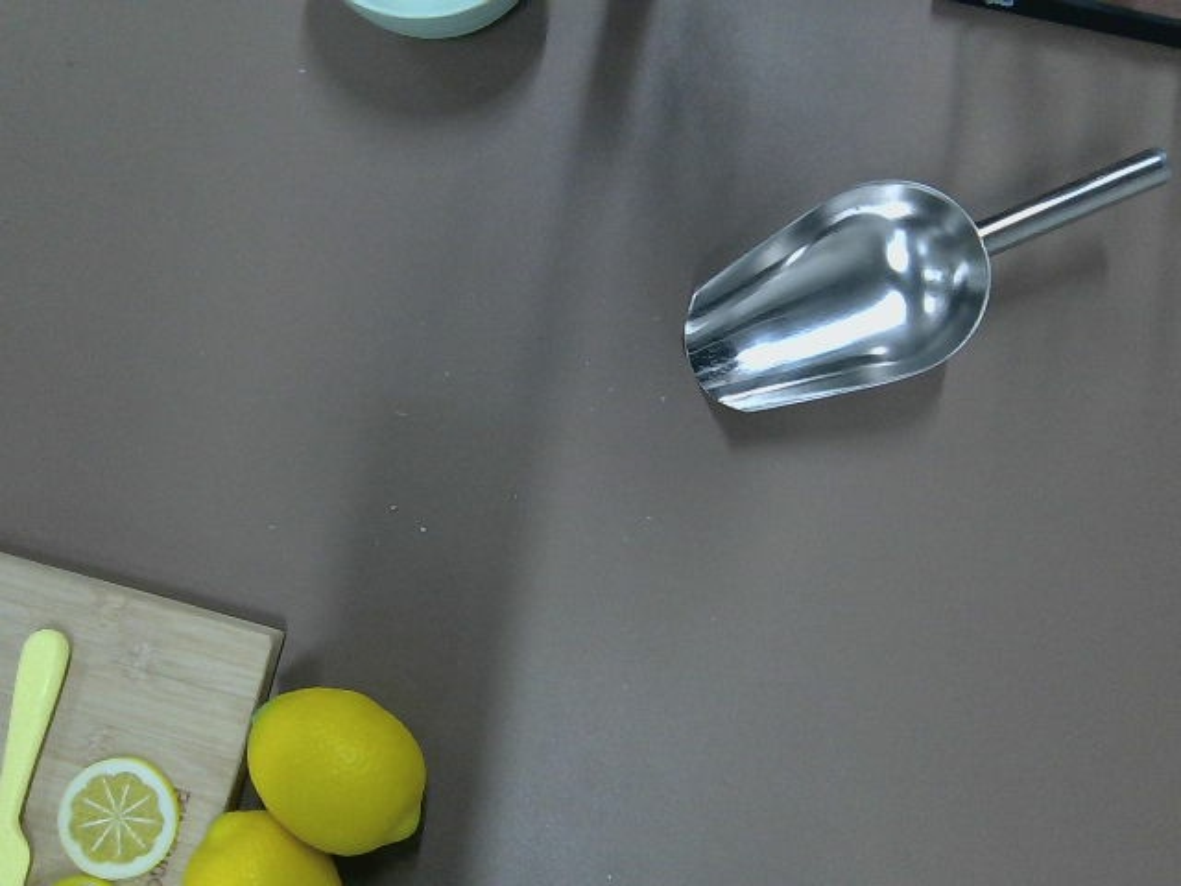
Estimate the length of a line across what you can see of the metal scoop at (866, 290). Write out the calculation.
True size ≈ 23.5 cm
Endpoints: (696, 376), (1144, 151)
Size in the image = √((1144 - 696)² + (376 - 151)²) = 501 px
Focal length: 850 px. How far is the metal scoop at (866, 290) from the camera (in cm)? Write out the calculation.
Depth = focal length · true size / size in the image = 850 · 23.5 / 501 = 39.9 cm
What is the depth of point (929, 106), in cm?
46.2
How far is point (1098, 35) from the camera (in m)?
0.46
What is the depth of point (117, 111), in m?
0.47
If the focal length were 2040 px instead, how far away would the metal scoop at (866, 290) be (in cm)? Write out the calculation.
Depth = focal length · true size / size in the image = 2040 · 23.5 / 501 = 95.7 cm
